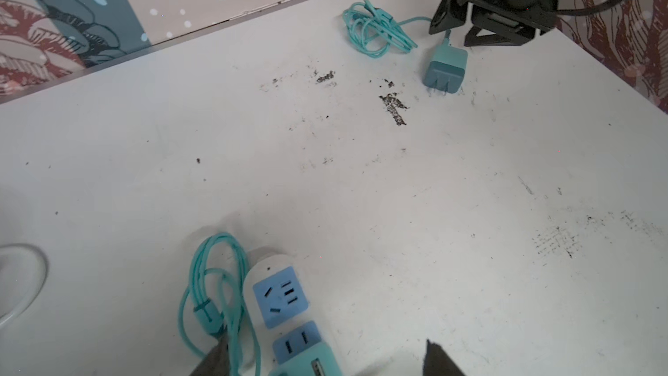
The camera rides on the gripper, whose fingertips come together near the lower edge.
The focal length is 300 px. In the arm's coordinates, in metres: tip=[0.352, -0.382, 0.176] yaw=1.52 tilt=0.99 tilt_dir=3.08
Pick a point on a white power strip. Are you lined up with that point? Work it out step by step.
White power strip: pixel (280, 296)
Going straight down, the gripper lands at: (317, 364)
Error right in the image ≈ -0.028 m
Error up in the image ≈ 0.045 m
Image right, in the arm's axes = (cos(yaw), sin(yaw)) = (cos(1.52), sin(1.52)) = (0.051, 0.999)
Image up, in the arm's axes = (-sin(yaw), cos(yaw)) = (-0.999, 0.051)
Move = error right · image right + error up · image up = -0.028 · (0.051, 0.999) + 0.045 · (-0.999, 0.051) = (-0.046, -0.026) m
Goal = tip + move = (0.352, -0.382) + (-0.046, -0.026) = (0.306, -0.408) m
Distance to move = √((-0.046)² + (-0.026)²) = 0.053 m
Lined up (within 0.02 m)? 0.053 ≥ 0.02, so no
